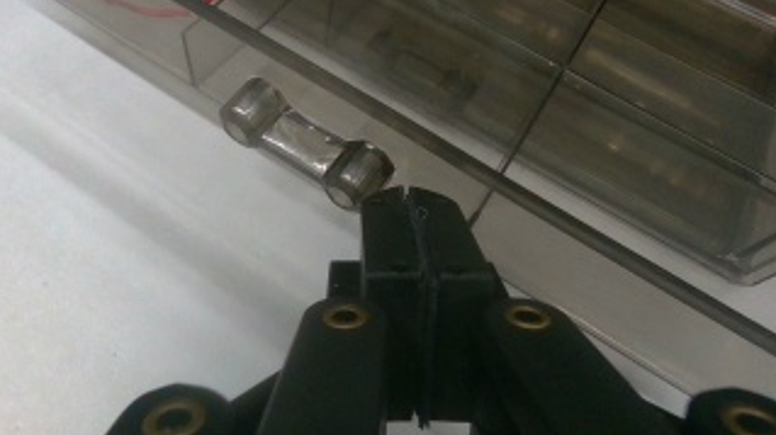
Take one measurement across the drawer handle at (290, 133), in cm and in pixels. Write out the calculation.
Real size ≈ 3.0 cm
Endpoints: (232, 96), (377, 189)
Apparent size = √((377 − 232)² + (189 − 96)²) = 172 px
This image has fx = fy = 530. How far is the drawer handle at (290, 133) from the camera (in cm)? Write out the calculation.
Depth = focal length × real size ÷ apparent size = 530 × 3.0 ÷ 172 = 9.2 cm
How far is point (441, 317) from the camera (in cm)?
7.4
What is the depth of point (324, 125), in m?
0.092
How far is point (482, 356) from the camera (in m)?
0.070
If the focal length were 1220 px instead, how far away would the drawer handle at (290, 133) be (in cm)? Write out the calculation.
Depth = focal length × real size ÷ apparent size = 1220 × 3.0 ÷ 172 = 21.3 cm
